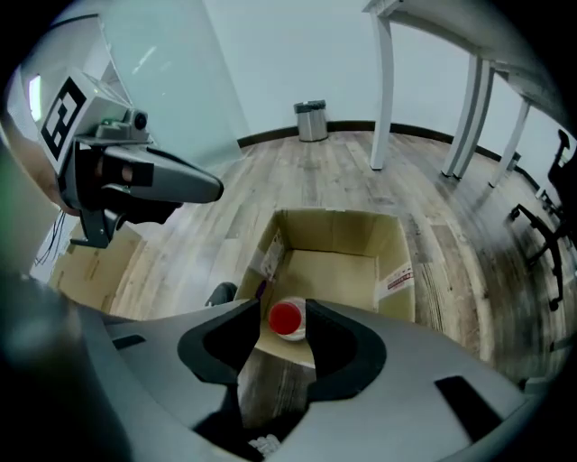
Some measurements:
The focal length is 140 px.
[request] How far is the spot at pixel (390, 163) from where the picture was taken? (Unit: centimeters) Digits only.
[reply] 60.3
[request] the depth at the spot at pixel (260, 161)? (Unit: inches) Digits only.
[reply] 35.5
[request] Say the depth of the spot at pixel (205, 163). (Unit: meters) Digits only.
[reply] 1.119
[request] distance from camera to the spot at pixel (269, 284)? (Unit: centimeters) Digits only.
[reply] 32.9
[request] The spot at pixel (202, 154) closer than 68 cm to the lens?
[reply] No
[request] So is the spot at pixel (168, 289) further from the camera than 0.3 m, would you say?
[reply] Yes
